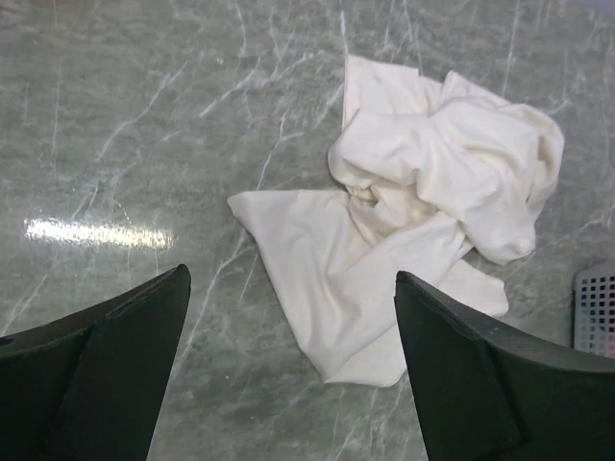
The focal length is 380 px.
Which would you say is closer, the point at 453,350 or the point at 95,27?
the point at 453,350

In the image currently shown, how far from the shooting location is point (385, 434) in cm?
39.0

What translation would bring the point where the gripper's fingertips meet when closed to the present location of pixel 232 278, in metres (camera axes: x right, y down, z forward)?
(-0.064, 0.025, 0.208)

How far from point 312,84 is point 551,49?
0.430m

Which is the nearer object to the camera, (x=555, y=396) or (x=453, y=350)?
(x=555, y=396)

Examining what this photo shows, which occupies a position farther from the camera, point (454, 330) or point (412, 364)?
point (412, 364)

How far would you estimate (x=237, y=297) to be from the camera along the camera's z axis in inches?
14.04

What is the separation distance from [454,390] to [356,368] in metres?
0.314

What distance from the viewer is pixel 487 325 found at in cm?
9.1

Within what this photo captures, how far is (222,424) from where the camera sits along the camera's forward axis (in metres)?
0.335

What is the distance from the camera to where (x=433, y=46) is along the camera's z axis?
496 millimetres

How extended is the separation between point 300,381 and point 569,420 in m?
0.336

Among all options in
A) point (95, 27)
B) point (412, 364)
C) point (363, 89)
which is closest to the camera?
point (412, 364)

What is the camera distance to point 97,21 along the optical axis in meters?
0.348

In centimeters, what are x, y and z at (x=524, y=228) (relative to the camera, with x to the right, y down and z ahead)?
(26.4, -0.6, 45.3)

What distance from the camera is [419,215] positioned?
39.6cm

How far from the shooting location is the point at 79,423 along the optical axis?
0.079 metres

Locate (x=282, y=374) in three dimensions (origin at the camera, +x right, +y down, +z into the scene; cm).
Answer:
(-2.3, 13.6, 36.1)

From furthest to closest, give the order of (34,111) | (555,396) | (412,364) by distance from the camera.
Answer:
(34,111), (412,364), (555,396)

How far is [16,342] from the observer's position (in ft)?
0.249

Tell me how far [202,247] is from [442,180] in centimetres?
24.8

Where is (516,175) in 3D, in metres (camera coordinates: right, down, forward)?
(0.247, -0.068, 0.438)

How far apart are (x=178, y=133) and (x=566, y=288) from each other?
0.538 m

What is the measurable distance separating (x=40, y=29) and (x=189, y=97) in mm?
135

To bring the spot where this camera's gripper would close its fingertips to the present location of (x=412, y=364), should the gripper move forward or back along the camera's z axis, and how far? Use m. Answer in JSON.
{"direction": "back", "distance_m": 0.023}

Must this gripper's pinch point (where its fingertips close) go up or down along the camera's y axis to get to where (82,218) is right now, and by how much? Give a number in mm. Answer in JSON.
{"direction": "up", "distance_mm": 30}

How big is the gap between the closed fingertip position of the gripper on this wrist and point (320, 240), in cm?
24.3
